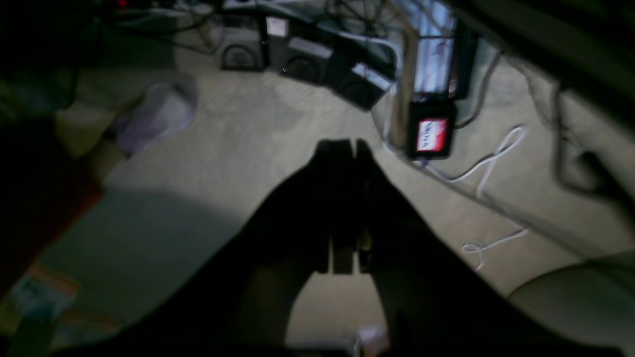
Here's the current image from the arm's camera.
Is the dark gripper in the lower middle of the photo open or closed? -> It looks closed.
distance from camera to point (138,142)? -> around 27.3 inches
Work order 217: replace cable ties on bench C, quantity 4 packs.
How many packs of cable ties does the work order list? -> 4 packs
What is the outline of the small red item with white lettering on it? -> It is roughly square.
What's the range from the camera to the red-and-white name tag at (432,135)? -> around 26.0 inches
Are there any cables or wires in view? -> Yes, there are.
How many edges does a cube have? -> A cube has twelve edges.
